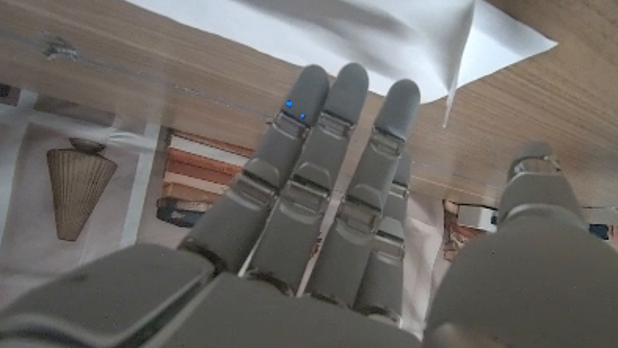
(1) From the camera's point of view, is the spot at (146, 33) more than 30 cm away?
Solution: no
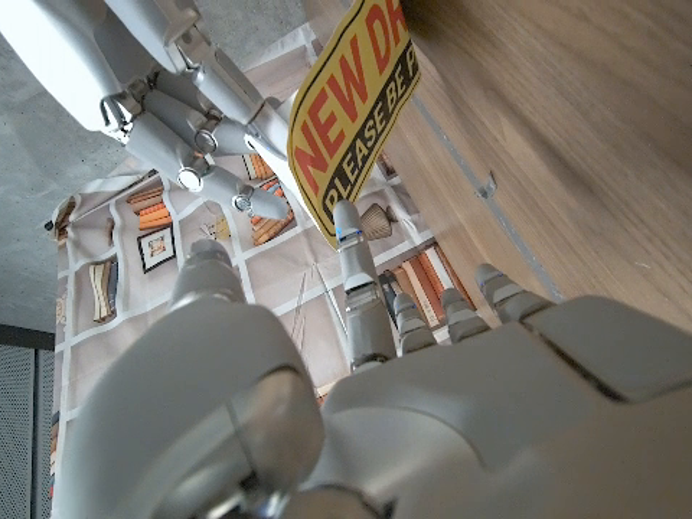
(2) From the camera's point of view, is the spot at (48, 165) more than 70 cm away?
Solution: yes
